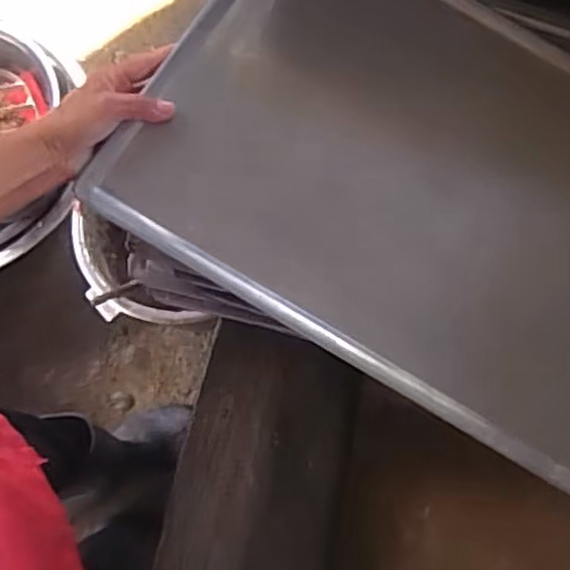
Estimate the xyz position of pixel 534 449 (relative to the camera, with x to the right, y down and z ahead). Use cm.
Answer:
(18.9, 12.4, 49.7)

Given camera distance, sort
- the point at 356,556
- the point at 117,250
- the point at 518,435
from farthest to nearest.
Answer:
the point at 117,250 > the point at 356,556 > the point at 518,435

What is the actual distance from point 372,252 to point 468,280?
0.266 ft

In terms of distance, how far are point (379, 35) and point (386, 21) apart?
0.58 inches

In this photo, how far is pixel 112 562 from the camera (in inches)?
37.62

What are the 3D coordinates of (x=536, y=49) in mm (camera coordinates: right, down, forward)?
(219, -205, 553)

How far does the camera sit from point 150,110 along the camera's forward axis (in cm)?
51.6

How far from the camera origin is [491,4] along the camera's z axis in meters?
0.572

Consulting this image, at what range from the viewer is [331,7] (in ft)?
1.824

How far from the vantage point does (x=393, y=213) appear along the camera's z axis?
0.536 meters

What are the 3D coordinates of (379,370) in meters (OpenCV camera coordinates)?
(0.073, 0.065, 0.504)

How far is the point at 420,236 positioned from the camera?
0.534 metres

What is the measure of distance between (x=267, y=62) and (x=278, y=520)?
0.375 metres

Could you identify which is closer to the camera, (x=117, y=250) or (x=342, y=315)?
(x=342, y=315)

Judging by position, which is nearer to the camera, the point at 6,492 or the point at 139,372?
the point at 6,492

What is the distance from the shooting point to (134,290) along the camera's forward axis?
1.035m

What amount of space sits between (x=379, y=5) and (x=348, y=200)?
0.576 ft

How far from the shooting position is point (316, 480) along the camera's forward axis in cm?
54.2

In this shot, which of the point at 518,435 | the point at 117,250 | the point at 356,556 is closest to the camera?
the point at 518,435

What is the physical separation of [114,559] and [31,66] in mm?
871

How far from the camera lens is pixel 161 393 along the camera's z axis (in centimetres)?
130.3

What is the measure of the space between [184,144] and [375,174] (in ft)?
0.518
